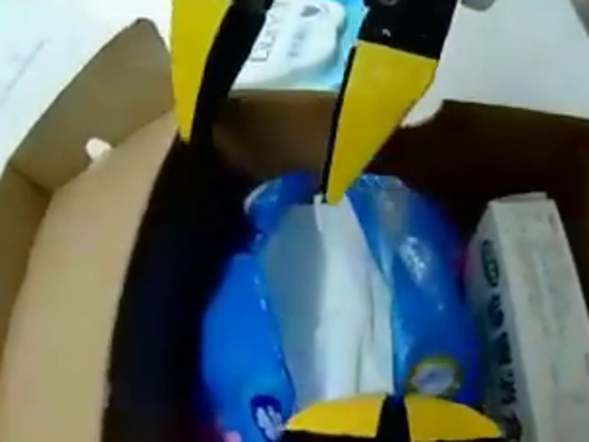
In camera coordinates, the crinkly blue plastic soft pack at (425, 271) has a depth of 13.2 cm.
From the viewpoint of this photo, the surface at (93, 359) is 10.5 cm away.
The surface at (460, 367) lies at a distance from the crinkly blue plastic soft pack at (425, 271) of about 3.5 cm.
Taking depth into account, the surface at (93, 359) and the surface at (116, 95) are 10.8 cm apart.
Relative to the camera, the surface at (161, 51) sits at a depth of 14.1 cm.
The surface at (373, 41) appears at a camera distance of 9.3 cm.
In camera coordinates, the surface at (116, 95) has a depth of 16.1 cm.
